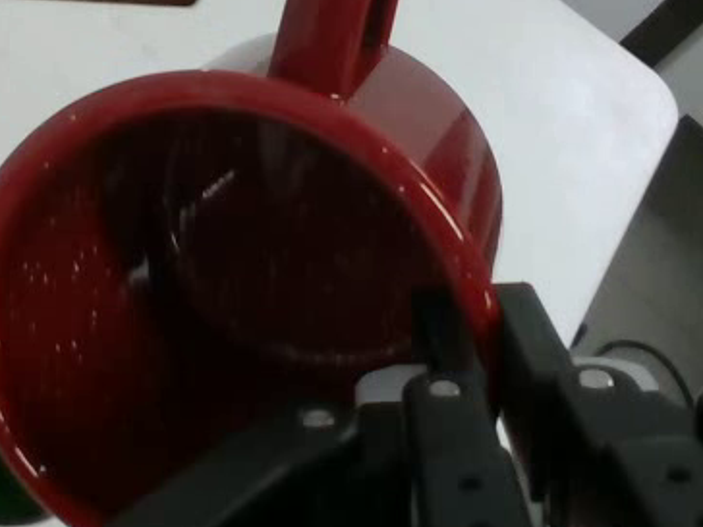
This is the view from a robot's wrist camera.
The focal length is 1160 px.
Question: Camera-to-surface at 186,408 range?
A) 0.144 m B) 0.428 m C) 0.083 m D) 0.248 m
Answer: D

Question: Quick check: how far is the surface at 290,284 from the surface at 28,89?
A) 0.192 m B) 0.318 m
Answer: B

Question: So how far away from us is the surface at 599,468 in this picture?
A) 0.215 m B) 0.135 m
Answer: B

